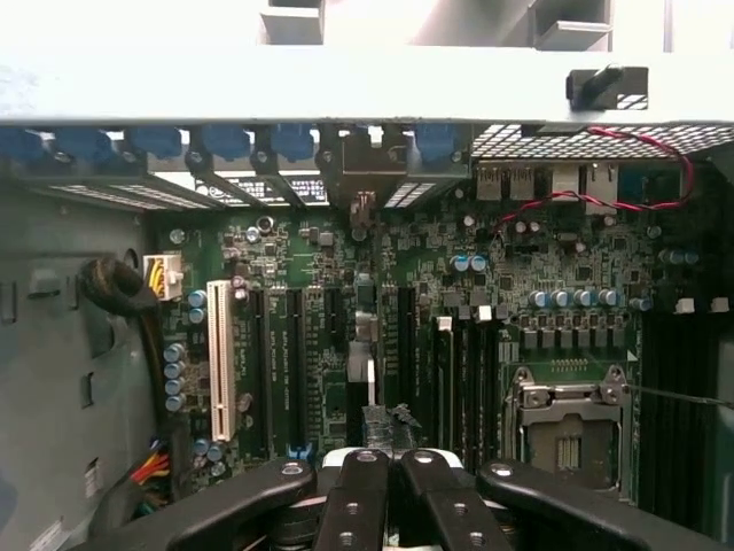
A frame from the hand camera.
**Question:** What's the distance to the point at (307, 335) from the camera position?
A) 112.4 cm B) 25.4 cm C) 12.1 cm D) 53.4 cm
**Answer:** B

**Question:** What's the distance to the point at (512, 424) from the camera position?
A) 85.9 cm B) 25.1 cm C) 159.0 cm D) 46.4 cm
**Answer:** B

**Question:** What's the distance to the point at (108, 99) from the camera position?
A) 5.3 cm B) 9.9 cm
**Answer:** B

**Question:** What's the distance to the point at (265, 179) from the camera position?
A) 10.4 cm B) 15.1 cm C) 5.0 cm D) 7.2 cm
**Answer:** B

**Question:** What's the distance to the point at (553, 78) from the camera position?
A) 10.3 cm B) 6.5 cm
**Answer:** A

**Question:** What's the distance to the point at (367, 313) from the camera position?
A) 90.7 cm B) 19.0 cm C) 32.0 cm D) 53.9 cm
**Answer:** B

